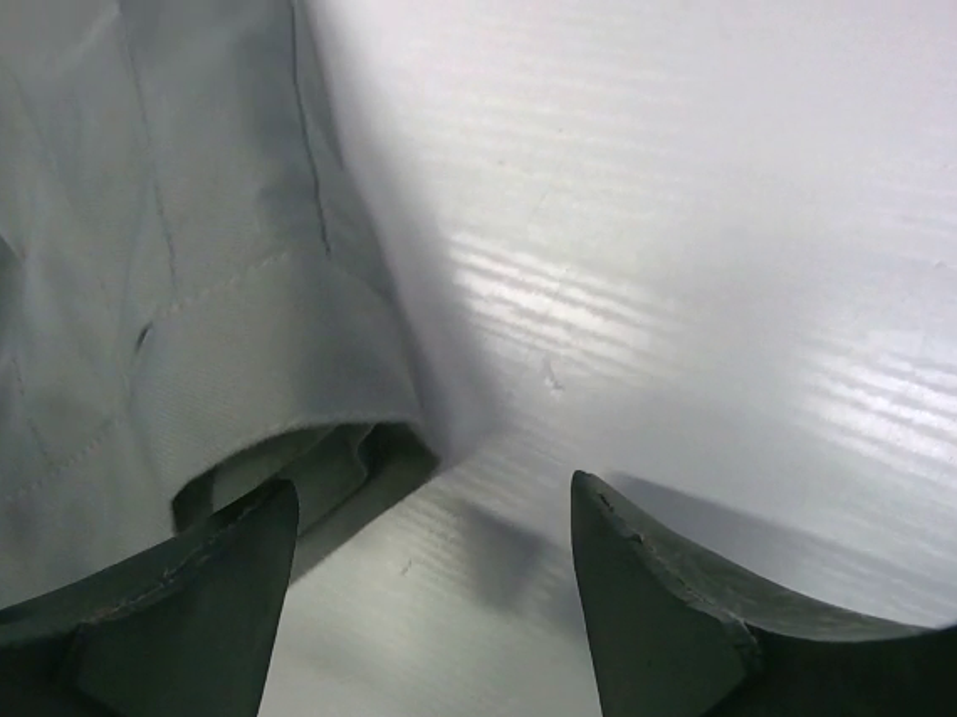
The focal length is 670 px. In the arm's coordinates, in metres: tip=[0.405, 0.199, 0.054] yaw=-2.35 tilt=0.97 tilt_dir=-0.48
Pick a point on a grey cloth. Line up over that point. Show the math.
Grey cloth: at (155, 294)
Going straight down, the gripper lands at: (477, 483)
Gap right in the image ≈ -0.056 m
Gap up in the image ≈ 0.045 m
Image right, in the arm's axes = (cos(yaw), sin(yaw)) = (cos(-2.35), sin(-2.35)) = (-0.703, -0.711)
Image up, in the arm's axes = (-sin(yaw), cos(yaw)) = (0.711, -0.703)
Move = gap right × image right + gap up × image up = -0.056 × (-0.703, -0.711) + 0.045 × (0.711, -0.703) = (0.071, 0.008) m
Goal = tip + move = (0.405, 0.199) + (0.071, 0.008) = (0.476, 0.207) m
Length of the move = √(0.071² + 0.008²) = 0.071 m
Lined up before moving (within 0.02 m)? 0.071 ≥ 0.02, so no
